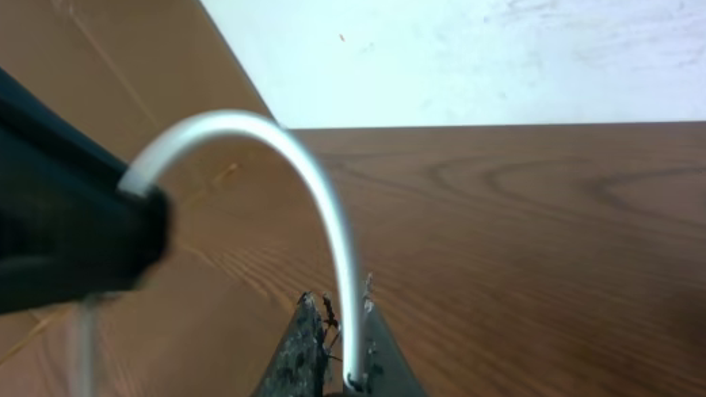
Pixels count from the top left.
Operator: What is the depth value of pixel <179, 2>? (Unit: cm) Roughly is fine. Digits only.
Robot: 83
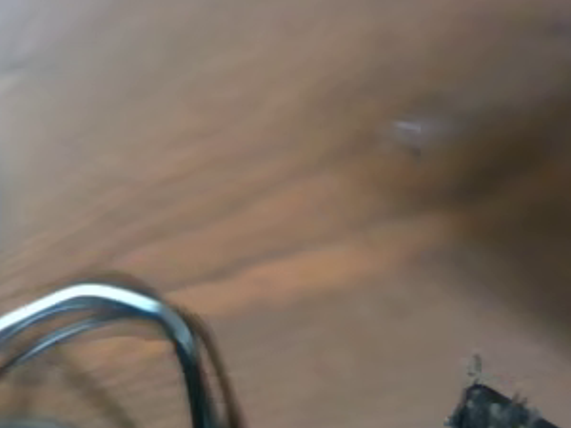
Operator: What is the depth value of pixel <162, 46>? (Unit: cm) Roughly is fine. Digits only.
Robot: 31
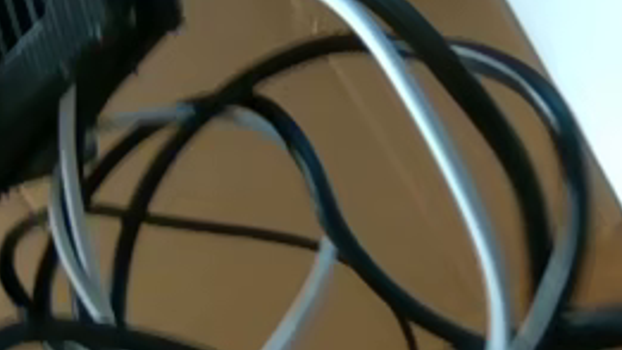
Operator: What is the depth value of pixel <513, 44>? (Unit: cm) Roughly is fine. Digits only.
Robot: 97
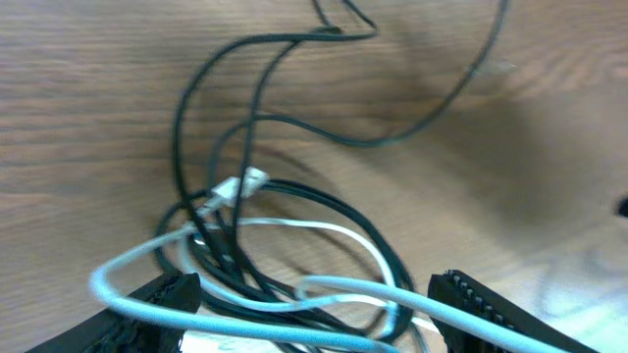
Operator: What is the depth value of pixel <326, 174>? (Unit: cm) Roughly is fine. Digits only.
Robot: 27
